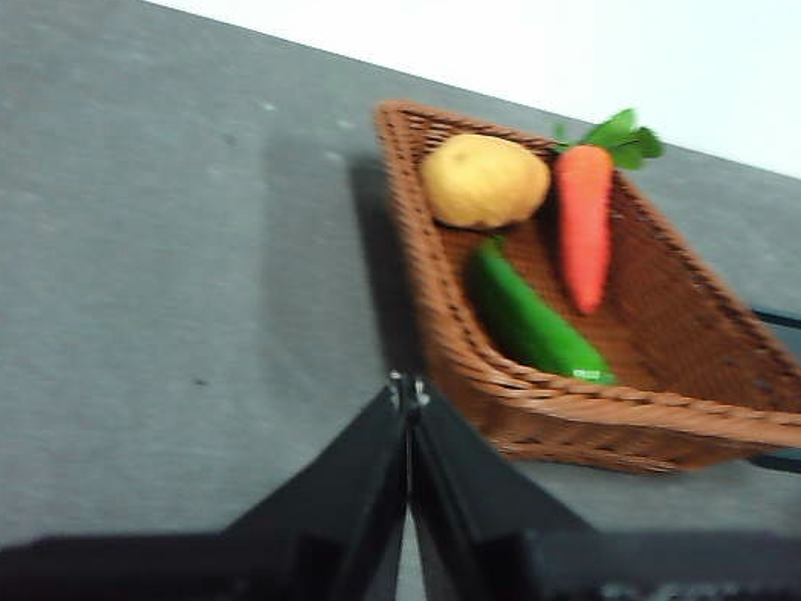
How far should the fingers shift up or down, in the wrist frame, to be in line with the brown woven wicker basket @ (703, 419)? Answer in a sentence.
In the tool frame, the up-or-down offset from the tool line to the brown woven wicker basket @ (703, 419) is 87 mm down.
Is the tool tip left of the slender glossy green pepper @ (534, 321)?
Yes.
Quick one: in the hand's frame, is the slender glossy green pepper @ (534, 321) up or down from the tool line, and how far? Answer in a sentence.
The up/down move of the end effector in its own frame that lines it up with the slender glossy green pepper @ (534, 321) is 79 mm down.
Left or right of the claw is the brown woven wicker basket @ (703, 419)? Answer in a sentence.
Compared with the jaws, the brown woven wicker basket @ (703, 419) is off to the right.
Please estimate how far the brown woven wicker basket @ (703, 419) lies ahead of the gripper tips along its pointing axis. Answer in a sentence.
Moving straight along its axis, the tool tip reaches the level of the brown woven wicker basket @ (703, 419) after 126 mm.
